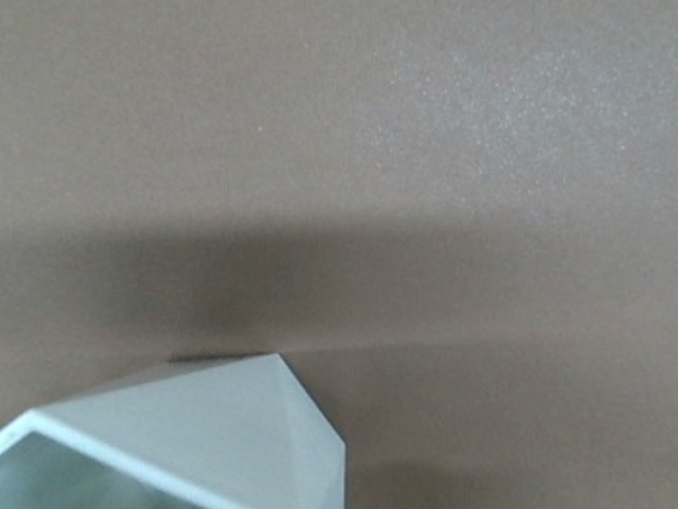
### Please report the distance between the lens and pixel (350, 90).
About 19.7 cm

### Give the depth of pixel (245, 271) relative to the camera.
About 20.4 cm

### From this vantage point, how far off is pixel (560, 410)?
About 19.9 cm

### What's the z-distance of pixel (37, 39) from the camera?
About 20.4 cm

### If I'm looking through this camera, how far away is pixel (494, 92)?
About 19.4 cm

